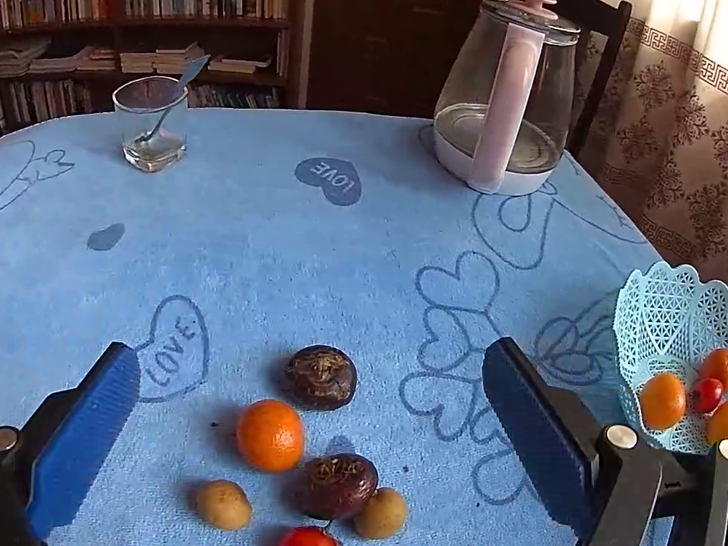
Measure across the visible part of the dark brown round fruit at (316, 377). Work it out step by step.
Actual span ≈ 4.1 cm
Opposite edges: (287, 377), (357, 377)
Span in pixels = 357 − 287 = 70 px
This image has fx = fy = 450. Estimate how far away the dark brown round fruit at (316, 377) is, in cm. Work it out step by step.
Distance = focal length × actual span / span in pixels = 450 × 4.1 / 70 = 26.4 cm
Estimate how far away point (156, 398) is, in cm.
24.0
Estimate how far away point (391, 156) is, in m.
0.479
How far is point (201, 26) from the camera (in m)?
1.830
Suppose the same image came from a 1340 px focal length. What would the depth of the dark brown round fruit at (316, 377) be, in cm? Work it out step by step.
Distance = focal length × actual span / span in pixels = 1340 × 4.1 / 70 = 78.5 cm
